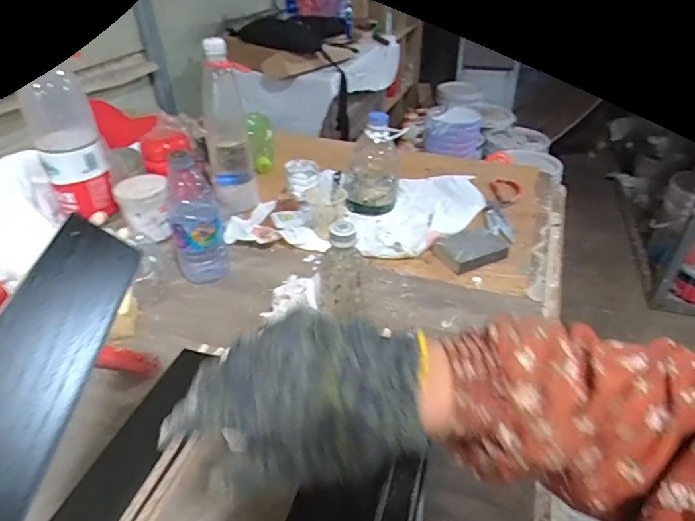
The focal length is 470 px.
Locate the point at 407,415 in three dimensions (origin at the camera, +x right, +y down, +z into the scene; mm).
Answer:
(30, 77, 234)

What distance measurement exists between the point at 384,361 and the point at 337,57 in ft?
5.53

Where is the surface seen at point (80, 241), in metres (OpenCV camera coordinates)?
(-0.180, -0.013, 0.316)

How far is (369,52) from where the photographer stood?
2166 mm

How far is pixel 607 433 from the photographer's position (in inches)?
9.60

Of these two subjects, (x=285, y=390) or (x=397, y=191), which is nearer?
(x=285, y=390)

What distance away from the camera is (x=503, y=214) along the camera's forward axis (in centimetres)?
83.7

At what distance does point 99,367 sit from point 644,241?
200.2 cm

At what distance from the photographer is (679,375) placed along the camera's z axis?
0.808 feet

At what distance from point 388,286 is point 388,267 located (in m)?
0.05

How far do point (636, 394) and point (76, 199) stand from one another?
757 millimetres

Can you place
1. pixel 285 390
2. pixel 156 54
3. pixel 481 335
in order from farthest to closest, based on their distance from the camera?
pixel 156 54 > pixel 481 335 > pixel 285 390

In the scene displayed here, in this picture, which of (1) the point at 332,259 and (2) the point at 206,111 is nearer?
(1) the point at 332,259

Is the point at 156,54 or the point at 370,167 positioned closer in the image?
the point at 370,167

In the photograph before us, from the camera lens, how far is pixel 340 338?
0.25 m

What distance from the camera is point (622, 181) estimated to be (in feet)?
7.85

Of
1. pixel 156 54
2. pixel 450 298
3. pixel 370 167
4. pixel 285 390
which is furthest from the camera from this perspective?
pixel 156 54

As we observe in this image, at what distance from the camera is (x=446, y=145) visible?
202.9cm

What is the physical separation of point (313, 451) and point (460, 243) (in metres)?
0.55

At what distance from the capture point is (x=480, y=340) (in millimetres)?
267

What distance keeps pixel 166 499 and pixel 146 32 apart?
4.496ft

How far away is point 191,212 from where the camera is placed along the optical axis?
2.072 feet

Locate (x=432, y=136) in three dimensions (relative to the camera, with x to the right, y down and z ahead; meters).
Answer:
(0.399, -0.581, 2.190)
